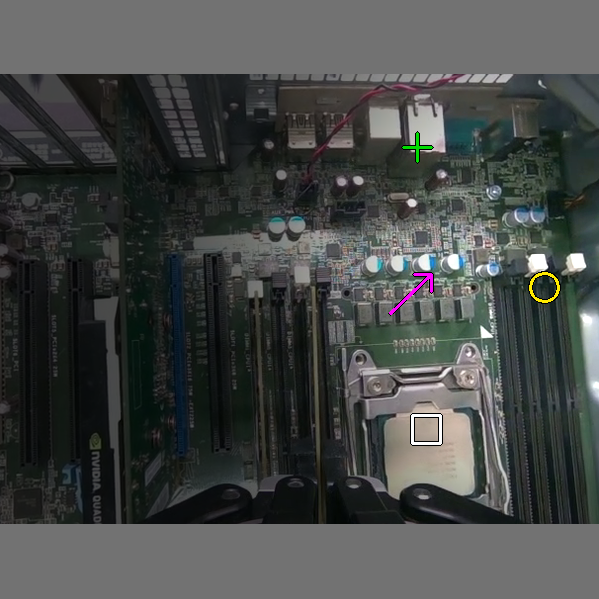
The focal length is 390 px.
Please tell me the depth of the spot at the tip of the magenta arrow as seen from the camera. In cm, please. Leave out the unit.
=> 19.9
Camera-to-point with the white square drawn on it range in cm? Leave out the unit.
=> 18.5
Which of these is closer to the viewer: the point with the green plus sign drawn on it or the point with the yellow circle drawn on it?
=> point with the green plus sign drawn on it
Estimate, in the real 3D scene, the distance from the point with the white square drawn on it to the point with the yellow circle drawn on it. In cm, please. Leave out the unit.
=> 9.5
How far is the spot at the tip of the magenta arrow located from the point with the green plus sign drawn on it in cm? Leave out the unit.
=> 6.1
